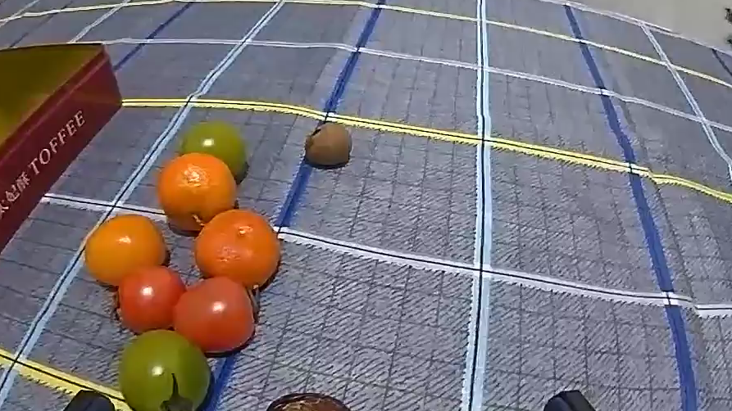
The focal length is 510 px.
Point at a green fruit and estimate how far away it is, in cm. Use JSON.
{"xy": [161, 366], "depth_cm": 17.2}
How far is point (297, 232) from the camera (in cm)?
25.8
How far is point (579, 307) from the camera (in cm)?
22.2
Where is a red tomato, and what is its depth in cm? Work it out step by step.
Pixel: (215, 314)
Edge pixels: (186, 291), (249, 338)
Apparent size = √((249 - 186)² + (338 - 291)²) = 79 px
Physical size ≈ 3.2 cm
Depth = focal length · physical size / apparent size = 510 · 3.2 / 79 = 20.7 cm
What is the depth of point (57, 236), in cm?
26.3
